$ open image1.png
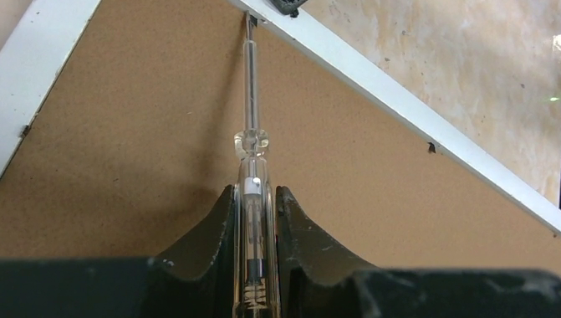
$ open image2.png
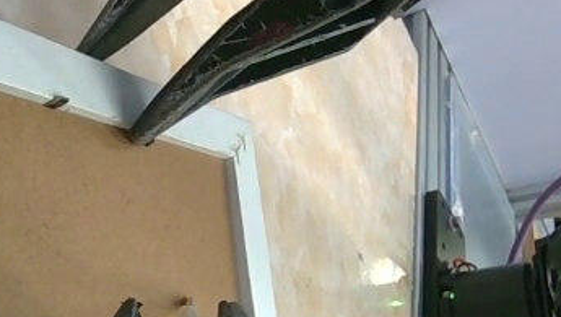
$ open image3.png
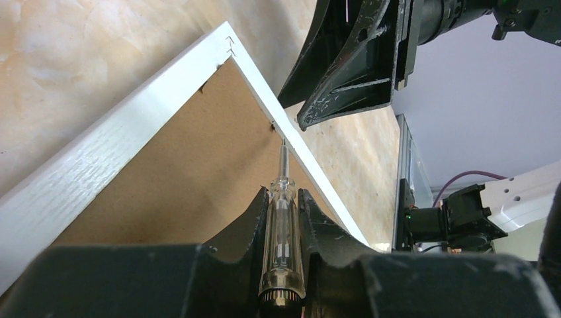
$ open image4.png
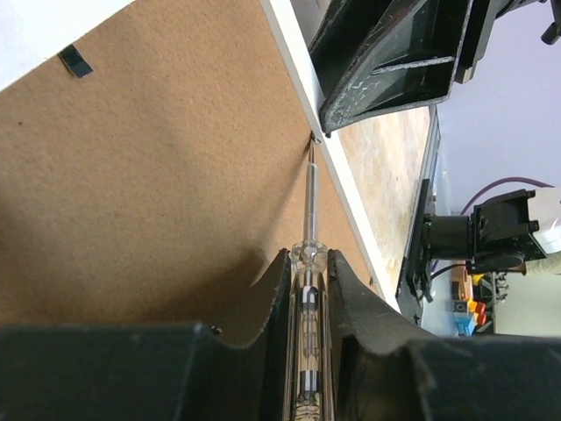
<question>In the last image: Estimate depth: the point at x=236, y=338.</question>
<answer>About 7.2cm.</answer>
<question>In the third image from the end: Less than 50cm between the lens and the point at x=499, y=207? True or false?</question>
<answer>false</answer>
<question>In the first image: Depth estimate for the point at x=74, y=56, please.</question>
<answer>That's 13.9cm.</answer>
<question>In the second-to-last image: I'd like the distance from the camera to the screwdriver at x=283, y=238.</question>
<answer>It's 10.4cm away.</answer>
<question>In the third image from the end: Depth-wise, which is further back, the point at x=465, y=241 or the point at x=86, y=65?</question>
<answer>Farther: the point at x=465, y=241</answer>
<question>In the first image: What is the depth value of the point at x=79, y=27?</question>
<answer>Approximately 14.0cm.</answer>
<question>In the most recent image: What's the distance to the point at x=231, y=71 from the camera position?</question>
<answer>I'd say 14.4cm.</answer>
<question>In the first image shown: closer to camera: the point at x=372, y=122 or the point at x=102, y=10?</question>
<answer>That's the point at x=102, y=10.</answer>
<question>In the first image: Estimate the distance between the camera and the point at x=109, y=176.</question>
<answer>The camera is 14.5cm from the point at x=109, y=176.</answer>
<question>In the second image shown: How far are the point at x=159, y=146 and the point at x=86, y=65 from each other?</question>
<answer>Straight line: 4.0cm.</answer>
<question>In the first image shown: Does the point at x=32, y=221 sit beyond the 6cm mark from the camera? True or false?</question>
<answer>true</answer>
